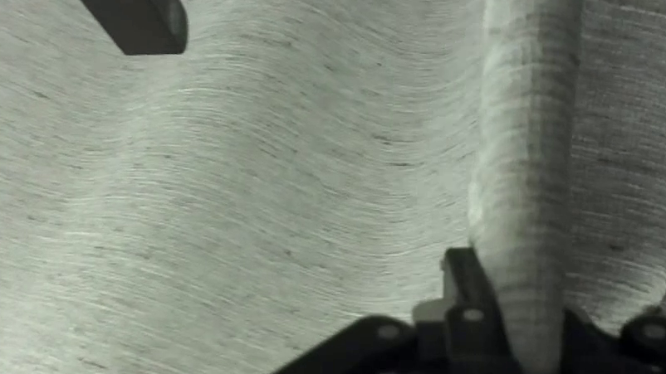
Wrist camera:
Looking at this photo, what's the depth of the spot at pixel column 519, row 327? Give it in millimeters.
about 124 millimeters
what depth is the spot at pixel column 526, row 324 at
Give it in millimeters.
about 123 millimeters
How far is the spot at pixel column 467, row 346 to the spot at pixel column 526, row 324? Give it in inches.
about 0.7 inches
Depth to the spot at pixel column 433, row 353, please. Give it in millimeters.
about 120 millimeters
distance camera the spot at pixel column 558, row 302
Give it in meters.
about 0.128 meters
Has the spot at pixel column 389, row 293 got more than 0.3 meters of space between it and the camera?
yes
